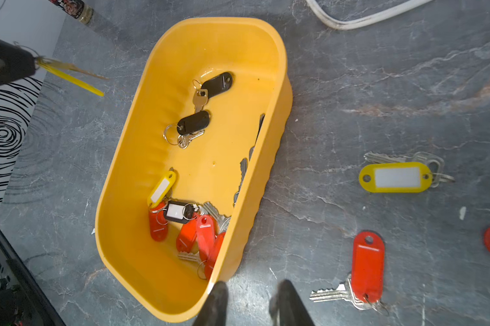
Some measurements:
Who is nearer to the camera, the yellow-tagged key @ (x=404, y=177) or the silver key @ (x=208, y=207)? The yellow-tagged key, by the look of it.
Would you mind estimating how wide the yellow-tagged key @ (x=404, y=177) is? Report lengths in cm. 2.2 centimetres
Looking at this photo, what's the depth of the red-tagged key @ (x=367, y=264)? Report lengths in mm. Looks like 170 millimetres.
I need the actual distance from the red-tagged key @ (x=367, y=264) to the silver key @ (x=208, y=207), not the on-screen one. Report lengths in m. Around 0.159 metres.
